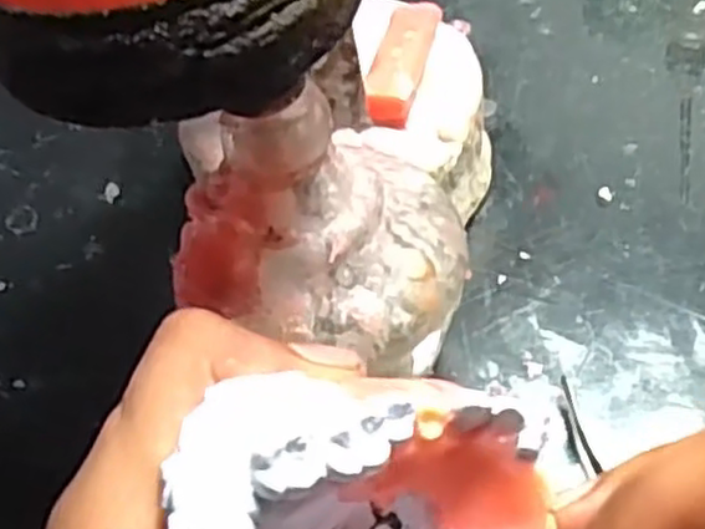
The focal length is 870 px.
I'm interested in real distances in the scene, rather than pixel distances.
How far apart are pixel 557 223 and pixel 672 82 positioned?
0.275 ft

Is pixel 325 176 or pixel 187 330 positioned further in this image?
pixel 325 176

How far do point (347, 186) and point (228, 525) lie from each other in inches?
4.23

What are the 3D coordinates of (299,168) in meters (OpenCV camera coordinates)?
(-0.011, -0.021, 0.202)

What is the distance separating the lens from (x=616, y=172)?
0.301m

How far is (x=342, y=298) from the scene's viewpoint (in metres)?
0.213

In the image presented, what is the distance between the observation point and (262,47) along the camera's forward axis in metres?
0.158

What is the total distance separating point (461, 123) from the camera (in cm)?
27.3

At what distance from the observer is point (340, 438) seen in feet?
0.413

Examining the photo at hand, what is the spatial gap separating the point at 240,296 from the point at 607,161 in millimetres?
153

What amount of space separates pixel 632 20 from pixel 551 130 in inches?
2.84

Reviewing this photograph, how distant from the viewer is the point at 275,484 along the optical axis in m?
0.123

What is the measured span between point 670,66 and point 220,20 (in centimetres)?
23.1

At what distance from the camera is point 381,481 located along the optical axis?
0.452 feet

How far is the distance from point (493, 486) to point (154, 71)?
0.090 m

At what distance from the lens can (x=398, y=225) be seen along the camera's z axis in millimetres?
221

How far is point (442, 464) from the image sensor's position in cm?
14.3

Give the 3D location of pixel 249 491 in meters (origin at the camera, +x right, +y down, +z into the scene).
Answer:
(-0.014, 0.032, 0.125)

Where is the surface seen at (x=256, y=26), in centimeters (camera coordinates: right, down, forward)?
(-1.5, -4.0, 15.6)
